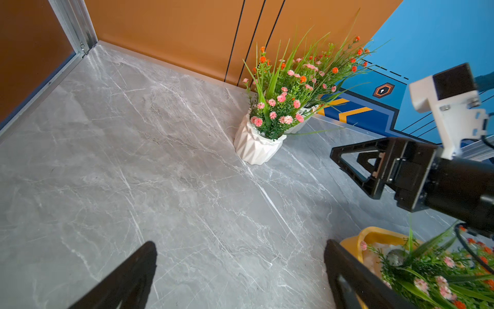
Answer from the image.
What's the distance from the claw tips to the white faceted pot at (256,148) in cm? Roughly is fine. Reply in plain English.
The white faceted pot at (256,148) is 23 cm away.

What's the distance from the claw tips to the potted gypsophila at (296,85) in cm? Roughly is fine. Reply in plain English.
The potted gypsophila at (296,85) is 24 cm away.

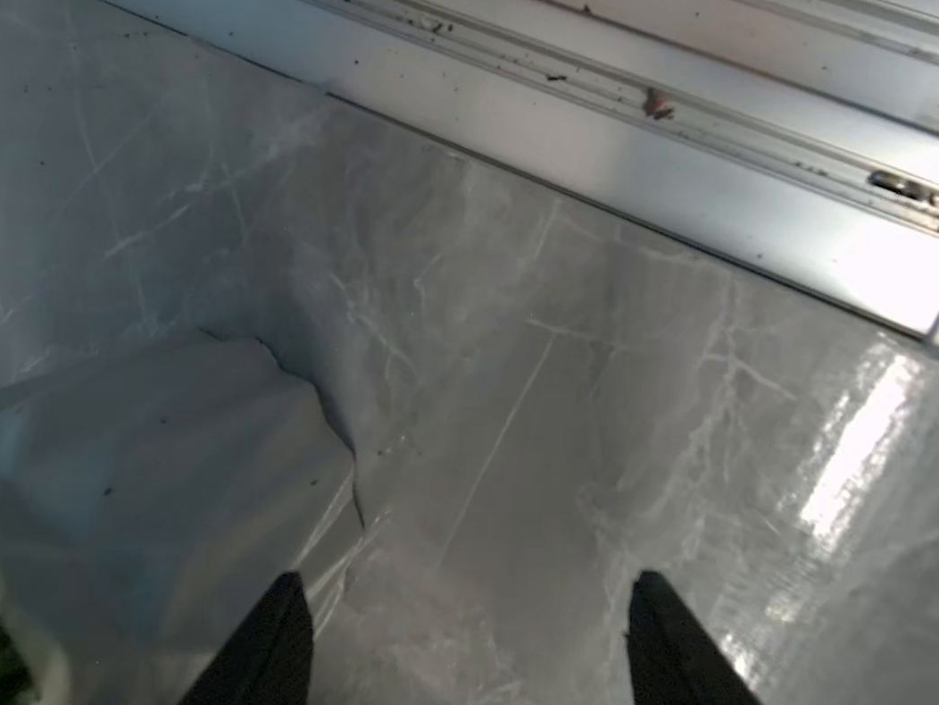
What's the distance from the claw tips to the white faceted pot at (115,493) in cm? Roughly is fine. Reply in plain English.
The white faceted pot is 6 cm away.

